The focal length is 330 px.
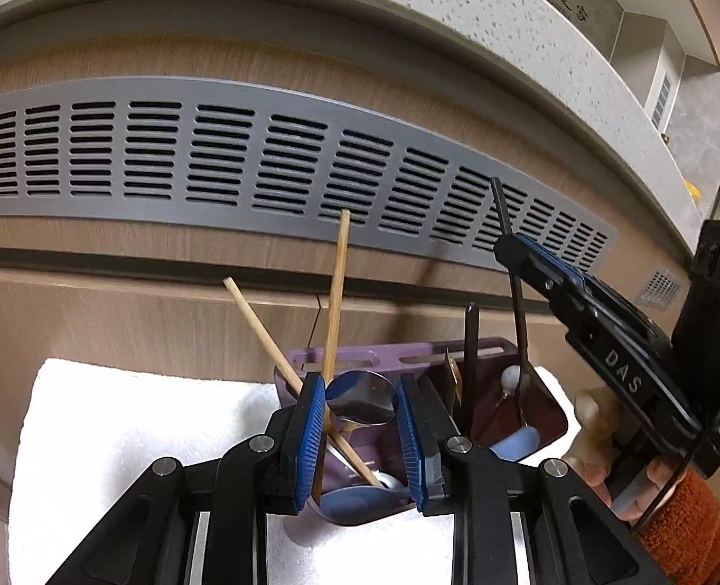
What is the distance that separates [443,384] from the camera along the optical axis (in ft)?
0.63

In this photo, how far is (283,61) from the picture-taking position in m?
0.12

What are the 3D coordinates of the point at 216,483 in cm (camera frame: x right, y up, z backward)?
(-3.3, -4.4, -6.0)

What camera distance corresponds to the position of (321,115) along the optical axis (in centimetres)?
14.3

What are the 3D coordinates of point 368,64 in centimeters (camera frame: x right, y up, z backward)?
(0.4, 11.2, -13.1)

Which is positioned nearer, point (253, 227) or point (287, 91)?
point (287, 91)

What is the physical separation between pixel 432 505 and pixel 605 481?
0.13 meters

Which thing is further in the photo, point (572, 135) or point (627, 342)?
point (572, 135)

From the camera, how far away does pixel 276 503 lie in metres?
0.07

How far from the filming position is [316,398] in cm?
10.4

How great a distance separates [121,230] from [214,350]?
0.362 ft

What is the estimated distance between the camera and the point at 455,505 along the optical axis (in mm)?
65

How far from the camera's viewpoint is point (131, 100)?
0.11 meters

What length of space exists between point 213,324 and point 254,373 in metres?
0.06

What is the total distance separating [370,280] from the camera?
0.722 feet

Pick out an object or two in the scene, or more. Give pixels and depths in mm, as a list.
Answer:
- steel spoon [360,399]: 110 mm
- purple utensil holder [410,355]: 190 mm
- white towel [136,415]: 185 mm
- black-handled utensil [471,357]: 181 mm
- long grey vent grille [273,167]: 154 mm

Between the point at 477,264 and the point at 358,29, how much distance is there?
0.18m

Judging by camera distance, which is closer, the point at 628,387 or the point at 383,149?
the point at 628,387
